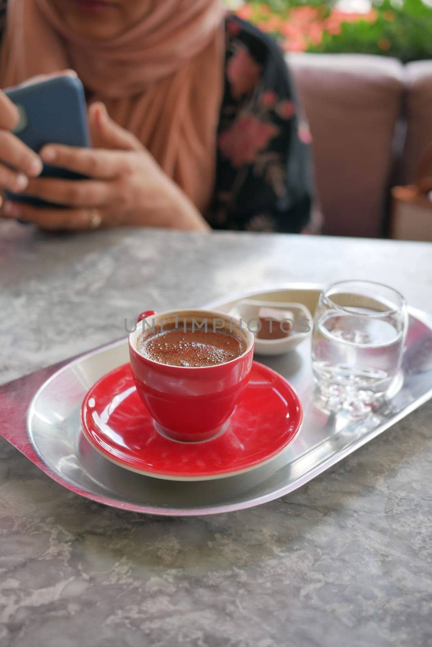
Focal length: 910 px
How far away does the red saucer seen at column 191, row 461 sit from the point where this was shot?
Around 52.7 centimeters

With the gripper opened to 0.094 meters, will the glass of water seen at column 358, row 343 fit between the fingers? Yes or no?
Yes

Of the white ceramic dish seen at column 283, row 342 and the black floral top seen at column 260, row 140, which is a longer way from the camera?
The black floral top

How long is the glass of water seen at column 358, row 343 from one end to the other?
Around 8.6 centimeters

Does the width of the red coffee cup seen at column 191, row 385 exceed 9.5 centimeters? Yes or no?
No

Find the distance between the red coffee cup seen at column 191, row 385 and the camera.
Around 52.2 centimeters

